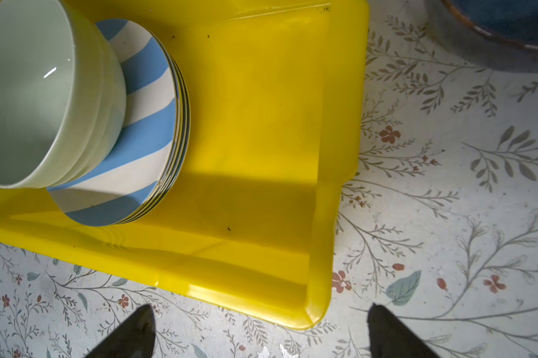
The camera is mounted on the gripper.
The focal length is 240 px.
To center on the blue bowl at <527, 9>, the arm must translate right.
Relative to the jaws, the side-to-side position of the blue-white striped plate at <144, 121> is 11.3 centimetres to the left.
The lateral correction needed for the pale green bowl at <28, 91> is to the left.
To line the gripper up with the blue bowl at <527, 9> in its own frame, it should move 19.2 centimetres to the right and 11.3 centimetres up.
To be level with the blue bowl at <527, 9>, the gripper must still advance 14.2 centimetres.
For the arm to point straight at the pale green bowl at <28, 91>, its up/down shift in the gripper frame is 5.2 centimetres up.
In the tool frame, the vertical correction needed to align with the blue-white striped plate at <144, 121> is 3.0 centimetres up.
